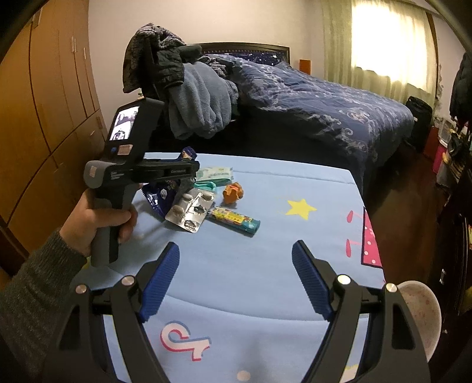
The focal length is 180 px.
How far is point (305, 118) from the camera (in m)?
0.571
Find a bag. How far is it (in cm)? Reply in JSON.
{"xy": [159, 197], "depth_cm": 26.7}
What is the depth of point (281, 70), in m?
0.855
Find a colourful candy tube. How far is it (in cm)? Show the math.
Pixel: (234, 219)
Endpoints: (208, 211), (258, 229)
Size in the image = sqrt((258 - 208)^2 + (229 - 211)^2) = 53 px
Real size: about 7.9 cm
Depth = focal length * real size / size in the image = 180 * 7.9 / 53 = 26.8 cm
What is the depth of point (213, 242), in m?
0.240
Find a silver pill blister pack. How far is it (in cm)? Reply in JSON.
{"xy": [190, 210], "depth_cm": 27.5}
